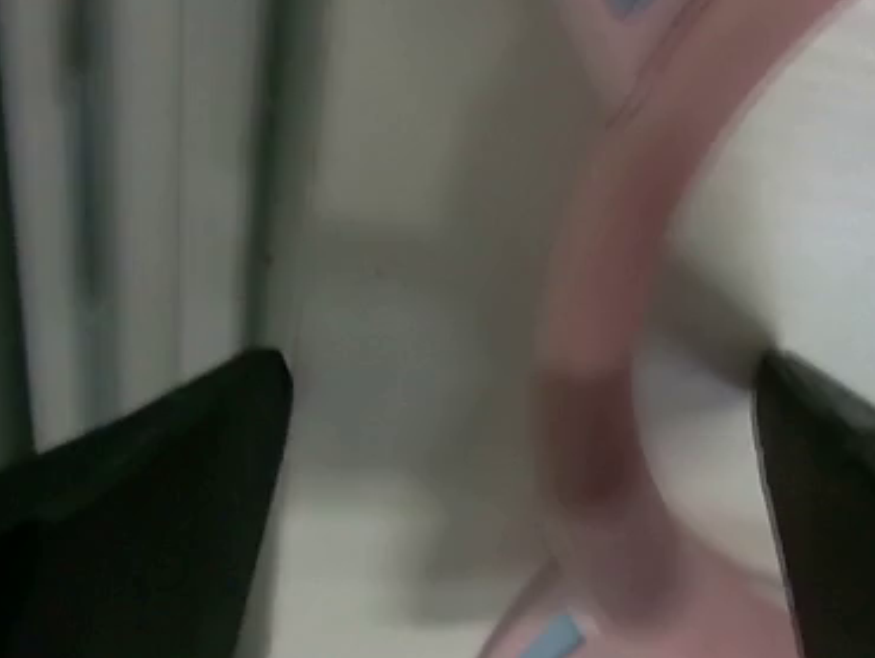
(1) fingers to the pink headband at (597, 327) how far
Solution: 1.8cm
